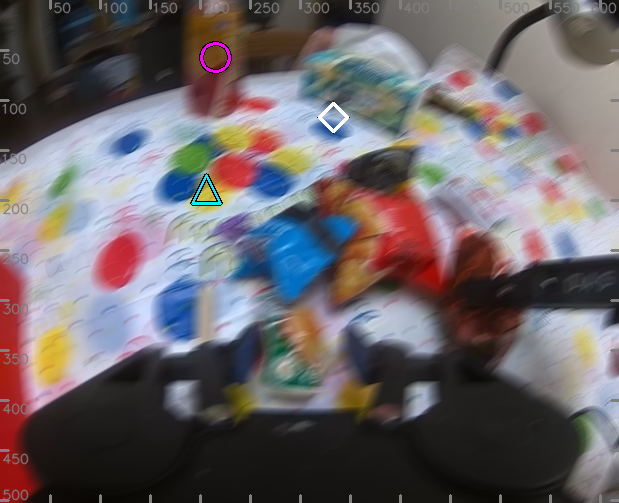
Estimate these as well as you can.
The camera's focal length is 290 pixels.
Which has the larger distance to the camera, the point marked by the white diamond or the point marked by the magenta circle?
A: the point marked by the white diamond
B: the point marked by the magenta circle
A: the point marked by the white diamond
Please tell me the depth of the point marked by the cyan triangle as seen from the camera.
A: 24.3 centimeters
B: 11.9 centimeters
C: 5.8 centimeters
A: 24.3 centimeters
